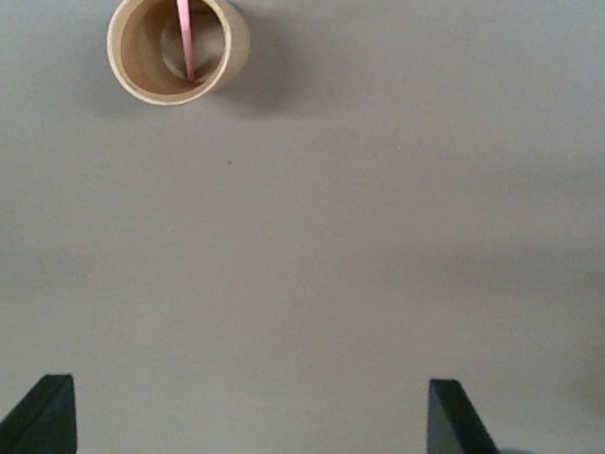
the cup at (x=143, y=33) distance to camera: 17.8 inches
Wrist image vertical direction from the tool axis for the cup at (x=143, y=33): up
the cup at (x=143, y=33) horizontal offset from tool tip: 4.0 inches left
